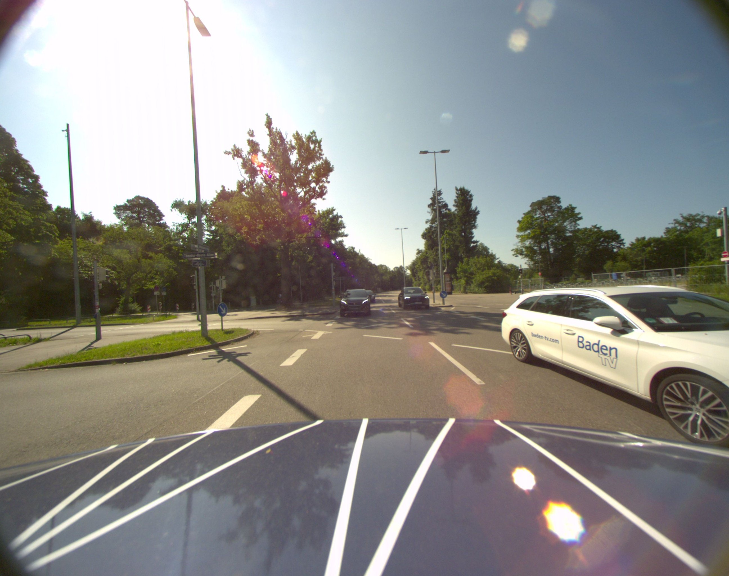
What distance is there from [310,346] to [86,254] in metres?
45.0

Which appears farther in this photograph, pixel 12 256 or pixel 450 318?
pixel 12 256

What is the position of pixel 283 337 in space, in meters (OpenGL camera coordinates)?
(-3.11, -1.76, -9.63)

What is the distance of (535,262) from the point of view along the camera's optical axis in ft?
211

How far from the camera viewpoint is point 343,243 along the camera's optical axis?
73.6 meters

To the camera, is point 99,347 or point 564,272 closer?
point 99,347

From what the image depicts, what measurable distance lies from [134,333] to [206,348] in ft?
31.7

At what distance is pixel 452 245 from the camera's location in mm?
64172

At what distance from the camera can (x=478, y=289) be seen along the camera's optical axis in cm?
4486

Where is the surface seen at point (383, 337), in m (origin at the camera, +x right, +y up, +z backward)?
(0.61, -1.60, -8.82)

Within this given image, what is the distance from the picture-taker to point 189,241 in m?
40.9

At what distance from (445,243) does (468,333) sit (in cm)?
6026

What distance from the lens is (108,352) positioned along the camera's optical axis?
818 cm

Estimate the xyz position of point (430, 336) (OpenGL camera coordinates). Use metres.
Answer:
(2.16, -1.54, -8.59)

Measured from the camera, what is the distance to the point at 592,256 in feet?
254

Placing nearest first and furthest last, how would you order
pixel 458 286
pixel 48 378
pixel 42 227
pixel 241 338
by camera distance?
1. pixel 48 378
2. pixel 241 338
3. pixel 42 227
4. pixel 458 286

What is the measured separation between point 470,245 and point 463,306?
48.4 meters

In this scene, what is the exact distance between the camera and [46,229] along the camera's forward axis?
28.3m

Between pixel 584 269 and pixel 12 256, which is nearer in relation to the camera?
pixel 12 256

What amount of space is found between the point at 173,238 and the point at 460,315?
51.7 meters

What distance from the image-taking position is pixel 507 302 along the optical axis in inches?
225

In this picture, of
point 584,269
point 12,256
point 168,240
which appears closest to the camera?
point 12,256

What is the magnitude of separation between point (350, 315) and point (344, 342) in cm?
808
